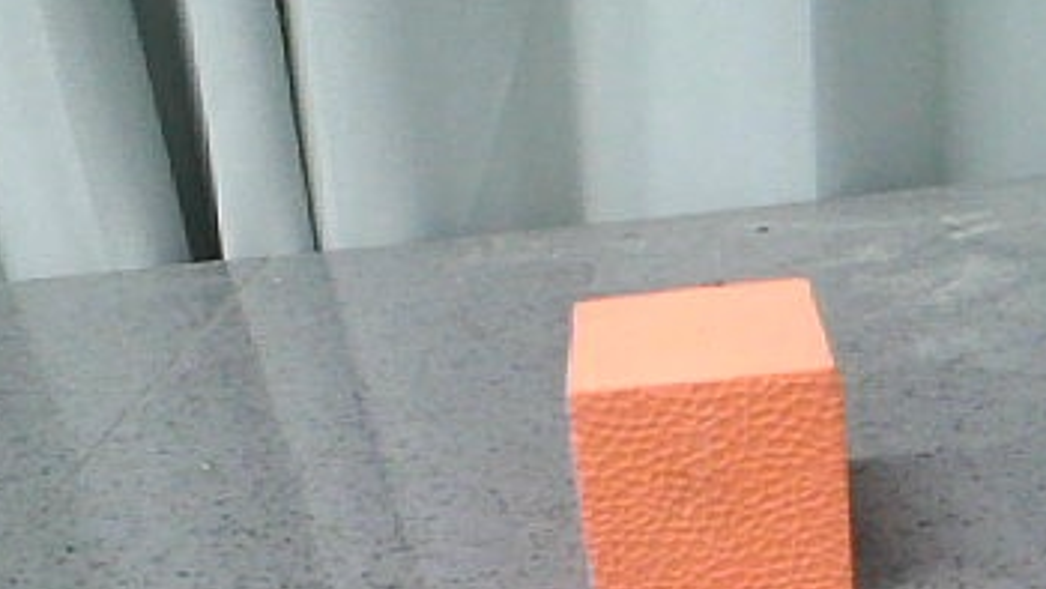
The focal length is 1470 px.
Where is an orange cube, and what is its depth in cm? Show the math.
Position in the image: (703, 393)
Endpoints: (574, 465), (845, 440)
Apparent span = sqrt((845 - 574)^2 + (465 - 440)^2) = 272 px
Real span ≈ 5.9 cm
Distance from the camera = focal length * real span / apparent span = 1470 * 5.9 / 272 = 31.9 cm
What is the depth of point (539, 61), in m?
0.658
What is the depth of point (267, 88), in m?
0.649
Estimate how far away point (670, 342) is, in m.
0.336
